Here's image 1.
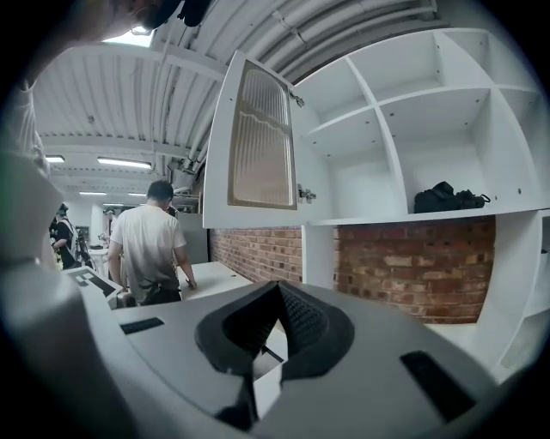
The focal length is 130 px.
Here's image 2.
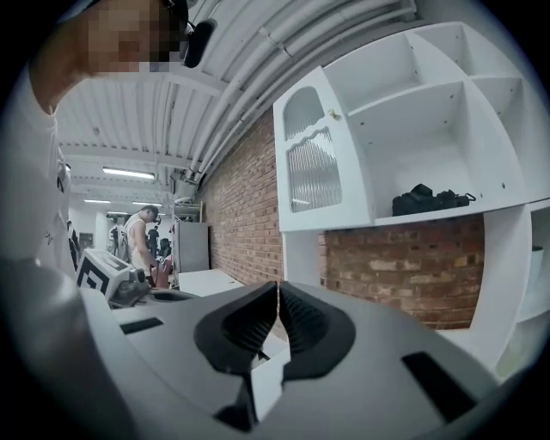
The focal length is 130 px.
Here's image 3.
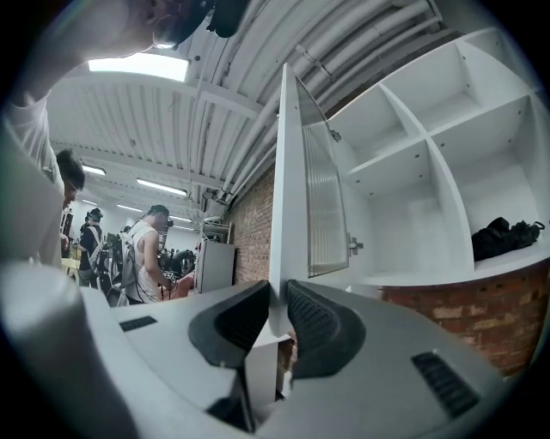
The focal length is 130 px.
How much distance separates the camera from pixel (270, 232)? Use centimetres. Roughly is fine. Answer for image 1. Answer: 101 cm
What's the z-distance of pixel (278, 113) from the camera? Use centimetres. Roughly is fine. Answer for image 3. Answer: 132 cm
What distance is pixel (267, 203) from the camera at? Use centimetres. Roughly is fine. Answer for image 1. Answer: 32 cm
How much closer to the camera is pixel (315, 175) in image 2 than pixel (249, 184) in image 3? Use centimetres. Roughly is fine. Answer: 195 cm
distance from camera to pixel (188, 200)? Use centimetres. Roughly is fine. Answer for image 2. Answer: 247 cm
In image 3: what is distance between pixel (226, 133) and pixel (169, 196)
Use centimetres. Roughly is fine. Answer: 312 cm
